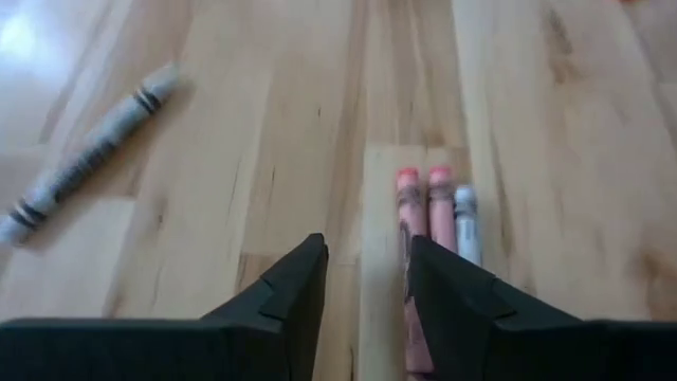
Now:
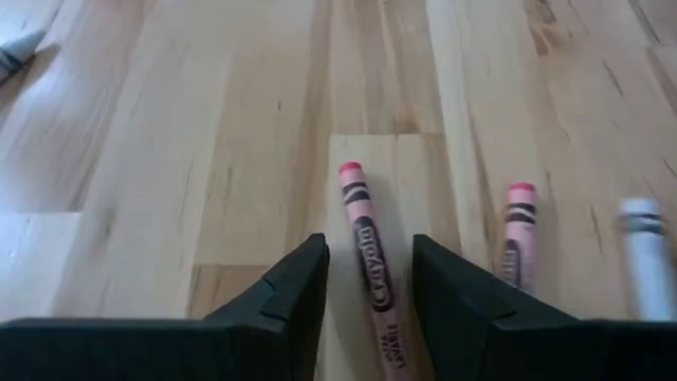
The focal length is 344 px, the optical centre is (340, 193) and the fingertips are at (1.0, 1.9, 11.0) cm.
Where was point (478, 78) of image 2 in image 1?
[500, 100]
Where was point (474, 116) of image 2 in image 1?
[495, 134]
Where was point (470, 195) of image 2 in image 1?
[490, 205]
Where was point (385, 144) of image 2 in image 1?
[415, 154]
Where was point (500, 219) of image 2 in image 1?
[516, 229]
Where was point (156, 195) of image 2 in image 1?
[205, 189]
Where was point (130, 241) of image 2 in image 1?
[182, 230]
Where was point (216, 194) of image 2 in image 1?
[261, 192]
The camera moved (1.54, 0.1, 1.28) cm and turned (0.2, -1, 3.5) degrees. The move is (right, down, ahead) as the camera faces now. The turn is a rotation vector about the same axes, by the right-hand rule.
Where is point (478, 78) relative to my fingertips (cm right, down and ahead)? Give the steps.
Same point in image 1: (500, 100)
Lens distortion: small
With the camera's turn undone = (500, 100) rotated by (-0.2, 1, -3.5) degrees = (501, 91)
Disparity in x = 501 - 478 = 23 px
Pixels from centre = 501 - 340 = 161 px
Depth = (focal length * move right - pixels from centre * move ahead) / disparity = (344 * 1.54 - 161 * 1.28) / 23 = (529.76 - 206.08) / 23 = 323.68 / 23 = 14.1 cm
Right of the camera = (x - centre x) * depth / focal length = (478 - 340) * 14.1 / 344 = 5.7 cm
Down from the camera = (y - centre y) * depth / focal length = (78 - 193) * 14.1 / 344 = -4.7 cm
Offset = (right, down, depth) - fingertips = (5.7, -4.7, 14.1) - (1.0, 1.9, 11.0) = (4.7, -6.6, 3.1) cm
Would the fingertips close on that exact spot? no
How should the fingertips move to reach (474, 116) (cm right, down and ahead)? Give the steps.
Same point in image 1: (495, 134)
Lens distortion: small
With the camera's turn undone = (495, 134) rotated by (-0.2, 1, -3.5) degrees = (498, 125)
Disparity in x = 498 - 474 = 24 px
Pixels from centre = 498 - 340 = 158 px
Depth = (focal length * move right - pixels from centre * move ahead) / disparity = (344 * 1.54 - 158 * 1.28) / 24 = (529.76 - 202.24) / 24 = 327.52 / 24 = 13.6 cm
Right of the camera = (x - centre x) * depth / focal length = (474 - 340) * 13.6 / 344 = 5.3 cm
Down from the camera = (y - centre y) * depth / focal length = (116 - 193) * 13.6 / 344 = -3.0 cm
Offset = (right, down, depth) - fingertips = (5.3, -3.0, 13.6) - (1.0, 1.9, 11.0) = (4.3, -4.9, 2.6) cm
Would the fingertips close on that exact spot? no
